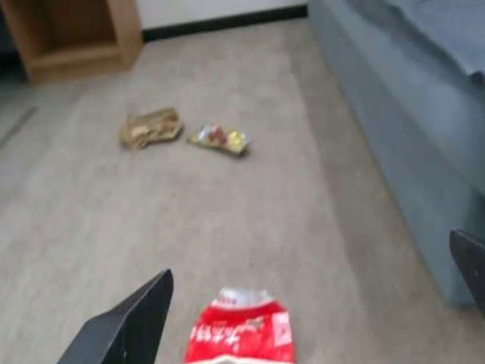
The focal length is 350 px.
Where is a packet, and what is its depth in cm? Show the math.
Location: (242, 334)
Edge pixels: (191, 330), (292, 333)
Span in the image = √((292 − 191)² + (333 − 330)²) = 101 px
True span ≈ 15.2 cm
Depth = focal length × true span ÷ span in the image = 350 × 15.2 ÷ 101 = 52.7 cm
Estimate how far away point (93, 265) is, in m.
0.68
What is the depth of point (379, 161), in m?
0.78
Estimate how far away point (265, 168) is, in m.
0.86
